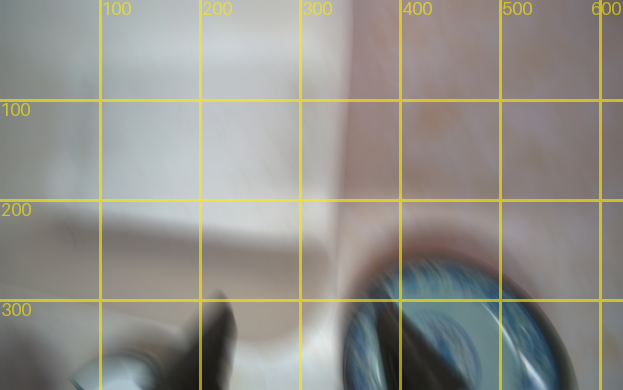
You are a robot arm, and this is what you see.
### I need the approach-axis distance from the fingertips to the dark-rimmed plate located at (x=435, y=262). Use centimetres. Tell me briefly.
Estimated 6.0 centimetres.

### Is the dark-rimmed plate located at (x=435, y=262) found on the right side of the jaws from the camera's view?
Yep.

